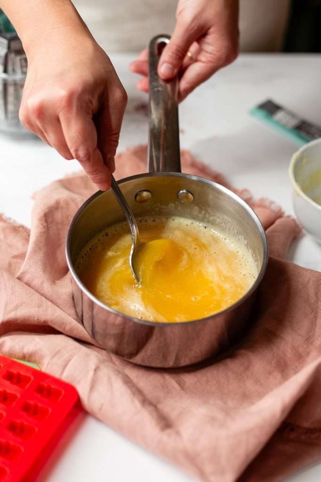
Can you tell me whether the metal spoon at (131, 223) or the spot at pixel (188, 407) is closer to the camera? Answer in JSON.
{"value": "spot at pixel (188, 407)"}
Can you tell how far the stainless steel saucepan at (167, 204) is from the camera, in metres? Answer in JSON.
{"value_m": 0.707}
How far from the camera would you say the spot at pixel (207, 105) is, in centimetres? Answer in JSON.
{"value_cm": 88.0}
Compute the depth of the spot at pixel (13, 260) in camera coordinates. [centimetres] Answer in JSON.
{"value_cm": 66.3}
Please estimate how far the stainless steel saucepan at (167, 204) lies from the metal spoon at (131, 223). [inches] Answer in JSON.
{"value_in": 2.1}
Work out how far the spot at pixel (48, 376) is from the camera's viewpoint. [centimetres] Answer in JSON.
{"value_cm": 58.1}
